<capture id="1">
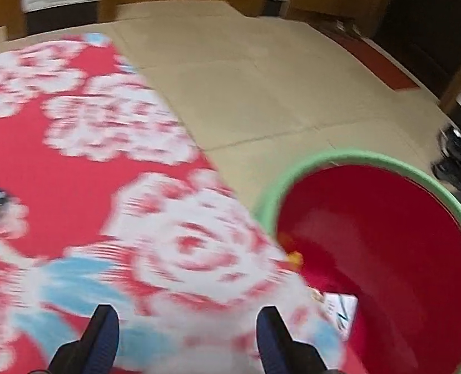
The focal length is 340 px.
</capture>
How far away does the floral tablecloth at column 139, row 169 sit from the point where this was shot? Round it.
Relative to the camera, the floral tablecloth at column 139, row 169 sits at a depth of 21 centimetres.
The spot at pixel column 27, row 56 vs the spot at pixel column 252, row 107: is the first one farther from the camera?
no
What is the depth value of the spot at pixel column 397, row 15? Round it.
The range from the camera to the spot at pixel column 397, row 15 is 213 centimetres.
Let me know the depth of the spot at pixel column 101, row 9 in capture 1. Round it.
The spot at pixel column 101, row 9 in capture 1 appears at a camera distance of 141 centimetres.
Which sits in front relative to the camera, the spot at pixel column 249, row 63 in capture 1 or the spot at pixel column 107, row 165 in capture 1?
The spot at pixel column 249, row 63 in capture 1 and the spot at pixel column 107, row 165 in capture 1 differ in depth, and the closer of them is the spot at pixel column 107, row 165 in capture 1.
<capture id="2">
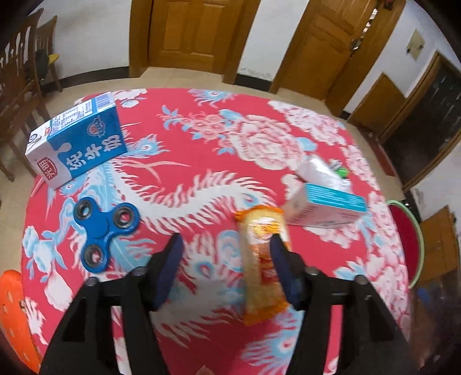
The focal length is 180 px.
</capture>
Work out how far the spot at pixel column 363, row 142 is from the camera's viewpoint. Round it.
The spot at pixel column 363, row 142 has a depth from the camera of 164 centimetres.
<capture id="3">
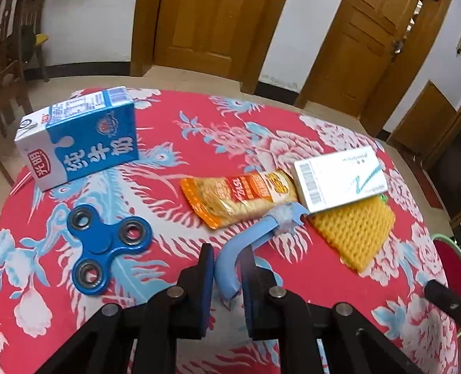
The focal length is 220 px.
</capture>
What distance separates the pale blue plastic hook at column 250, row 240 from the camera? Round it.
The camera is separated from the pale blue plastic hook at column 250, row 240 by 12 centimetres.
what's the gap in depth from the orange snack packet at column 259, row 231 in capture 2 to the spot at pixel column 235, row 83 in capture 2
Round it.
The front-to-back separation from the orange snack packet at column 259, row 231 in capture 2 back to the spot at pixel column 235, row 83 in capture 2 is 129 centimetres.
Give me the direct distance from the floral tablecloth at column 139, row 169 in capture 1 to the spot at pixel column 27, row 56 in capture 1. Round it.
The actual distance between the floral tablecloth at column 139, row 169 in capture 1 and the spot at pixel column 27, row 56 in capture 1 is close to 18 centimetres.
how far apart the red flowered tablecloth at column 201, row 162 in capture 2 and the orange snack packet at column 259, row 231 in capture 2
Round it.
The segment joining the red flowered tablecloth at column 201, row 162 in capture 2 and the orange snack packet at column 259, row 231 in capture 2 has a length of 10 centimetres.
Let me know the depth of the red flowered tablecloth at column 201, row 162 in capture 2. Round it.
Seen from the camera, the red flowered tablecloth at column 201, row 162 in capture 2 lies at a depth of 19 centimetres.
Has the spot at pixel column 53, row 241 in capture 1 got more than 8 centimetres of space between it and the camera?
yes
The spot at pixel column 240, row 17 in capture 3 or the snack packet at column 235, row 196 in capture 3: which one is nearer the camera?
In the depth comparison of the spot at pixel column 240, row 17 in capture 3 and the snack packet at column 235, row 196 in capture 3, the closer one is the snack packet at column 235, row 196 in capture 3.
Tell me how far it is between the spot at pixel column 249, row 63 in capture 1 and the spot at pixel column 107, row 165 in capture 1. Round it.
The estimated distance from the spot at pixel column 107, row 165 in capture 1 to the spot at pixel column 249, row 63 in capture 1 is 141 centimetres.
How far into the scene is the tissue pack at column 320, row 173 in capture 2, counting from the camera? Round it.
Looking through the camera, the tissue pack at column 320, row 173 in capture 2 is about 19 centimetres away.
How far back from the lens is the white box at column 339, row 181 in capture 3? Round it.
The depth of the white box at column 339, row 181 in capture 3 is 17 centimetres.
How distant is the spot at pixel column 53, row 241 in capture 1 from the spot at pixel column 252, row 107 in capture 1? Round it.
A string stretched from the spot at pixel column 252, row 107 in capture 1 to the spot at pixel column 53, row 241 in capture 1 would measure 117 centimetres.
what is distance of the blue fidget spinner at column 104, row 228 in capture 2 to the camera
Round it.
The image puts the blue fidget spinner at column 104, row 228 in capture 2 at a depth of 12 centimetres.
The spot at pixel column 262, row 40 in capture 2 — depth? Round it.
The image puts the spot at pixel column 262, row 40 in capture 2 at a depth of 105 centimetres.
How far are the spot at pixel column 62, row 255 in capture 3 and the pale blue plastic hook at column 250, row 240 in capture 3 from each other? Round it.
A straight line from the spot at pixel column 62, row 255 in capture 3 to the pale blue plastic hook at column 250, row 240 in capture 3 would be 14 centimetres long.
